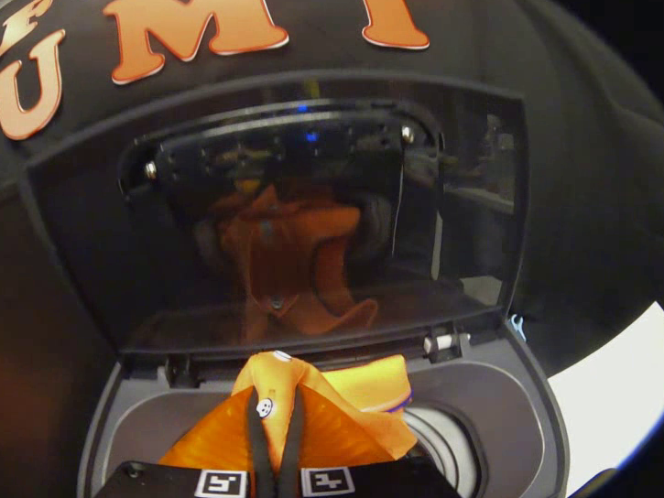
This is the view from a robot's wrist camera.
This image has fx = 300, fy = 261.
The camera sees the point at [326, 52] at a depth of 0.48 m.
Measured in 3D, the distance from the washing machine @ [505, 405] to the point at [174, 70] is 0.76 m.
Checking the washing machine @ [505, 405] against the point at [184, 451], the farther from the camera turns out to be the washing machine @ [505, 405].
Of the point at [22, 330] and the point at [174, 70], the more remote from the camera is the point at [174, 70].
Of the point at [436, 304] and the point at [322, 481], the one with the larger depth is the point at [436, 304].
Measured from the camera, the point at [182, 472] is 0.05 m away.
